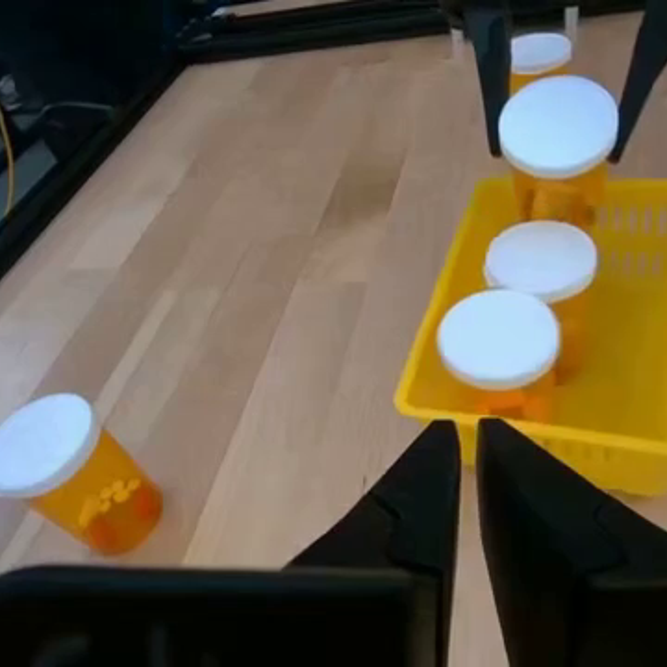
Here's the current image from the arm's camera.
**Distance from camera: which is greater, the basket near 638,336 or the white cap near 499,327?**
the basket

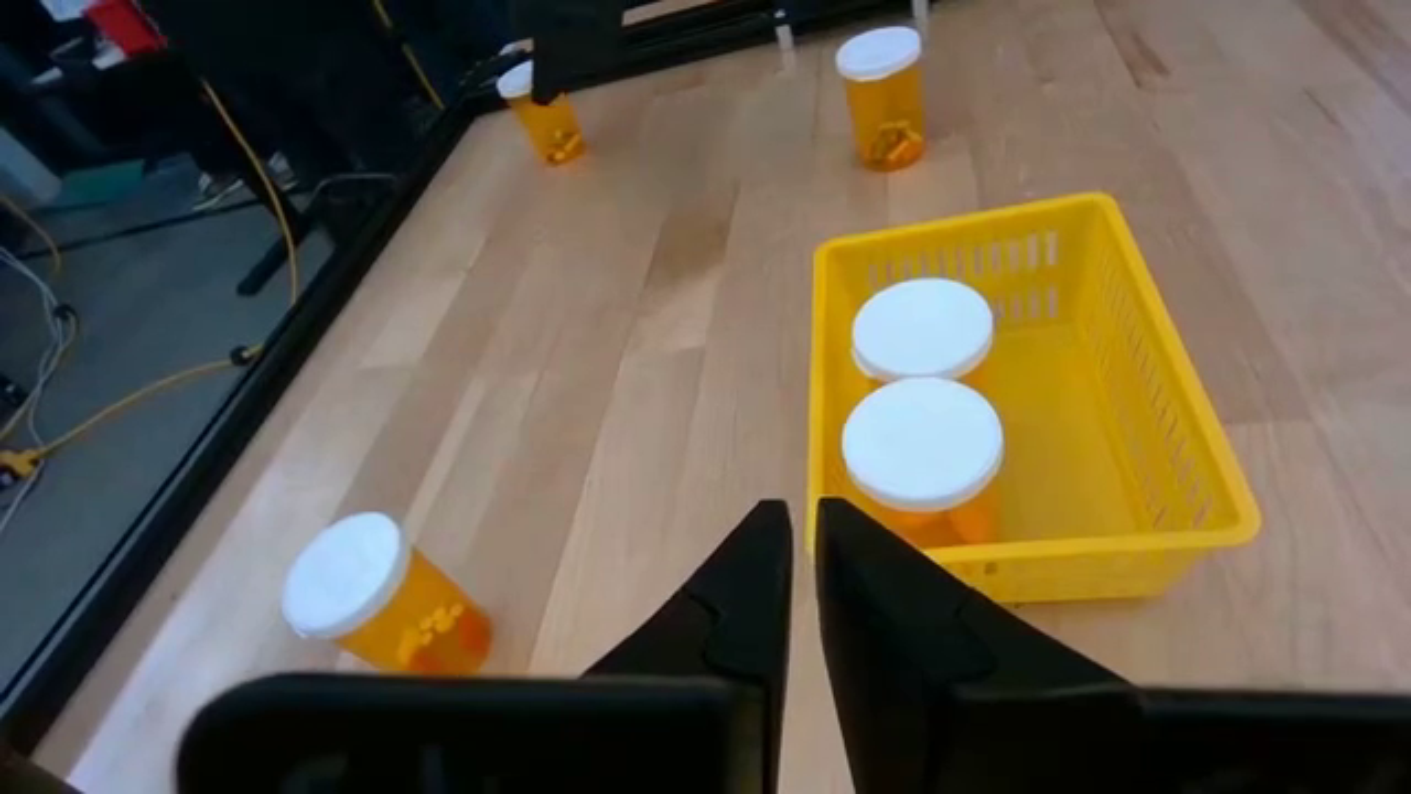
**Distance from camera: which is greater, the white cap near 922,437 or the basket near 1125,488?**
the basket

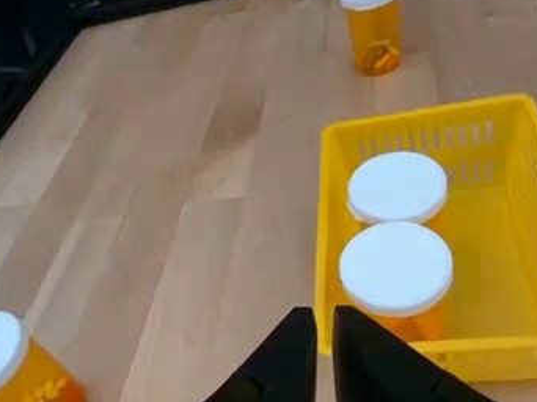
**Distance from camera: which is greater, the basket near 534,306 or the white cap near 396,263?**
the basket

